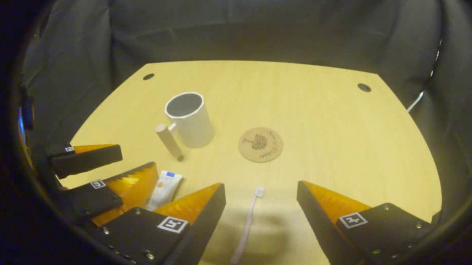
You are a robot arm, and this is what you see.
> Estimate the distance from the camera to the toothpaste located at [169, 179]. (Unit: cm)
21.9cm
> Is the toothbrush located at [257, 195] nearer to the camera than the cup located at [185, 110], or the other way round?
The toothbrush
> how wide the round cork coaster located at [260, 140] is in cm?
8.7cm
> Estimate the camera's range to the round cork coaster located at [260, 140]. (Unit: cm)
31.9cm
